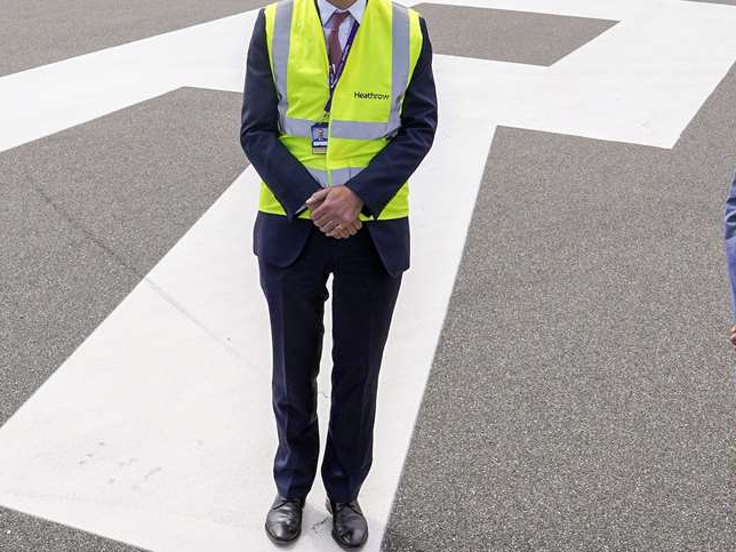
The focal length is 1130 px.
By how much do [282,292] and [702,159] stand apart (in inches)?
189

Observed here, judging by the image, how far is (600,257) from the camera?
20.0 feet

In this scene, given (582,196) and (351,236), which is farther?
(582,196)

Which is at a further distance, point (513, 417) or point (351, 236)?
point (513, 417)

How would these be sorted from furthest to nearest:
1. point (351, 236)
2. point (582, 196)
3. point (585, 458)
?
1. point (582, 196)
2. point (585, 458)
3. point (351, 236)

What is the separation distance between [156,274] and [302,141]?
2.16m

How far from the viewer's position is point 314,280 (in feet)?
12.2

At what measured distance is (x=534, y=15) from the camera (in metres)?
12.0

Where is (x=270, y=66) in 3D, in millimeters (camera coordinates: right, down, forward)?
(-313, -668, 3558)

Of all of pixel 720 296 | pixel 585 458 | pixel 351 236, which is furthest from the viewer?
pixel 720 296

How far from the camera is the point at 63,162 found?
22.8 ft

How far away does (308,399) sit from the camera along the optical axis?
153 inches

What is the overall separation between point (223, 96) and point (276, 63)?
16.6 ft

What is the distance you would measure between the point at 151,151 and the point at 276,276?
149 inches

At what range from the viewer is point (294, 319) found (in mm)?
3766

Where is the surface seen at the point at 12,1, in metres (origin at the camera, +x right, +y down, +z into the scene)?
(-3.84, -2.95, 11.72)

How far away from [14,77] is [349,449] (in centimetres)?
600

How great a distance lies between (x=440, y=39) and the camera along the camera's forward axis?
10.7 meters

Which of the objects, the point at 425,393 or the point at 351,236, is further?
the point at 425,393

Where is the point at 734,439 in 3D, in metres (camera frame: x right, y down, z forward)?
(1.38, 0.61, 4.56)

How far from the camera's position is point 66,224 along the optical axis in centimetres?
603

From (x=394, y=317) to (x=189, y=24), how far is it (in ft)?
20.9

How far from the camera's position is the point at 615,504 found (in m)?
4.09
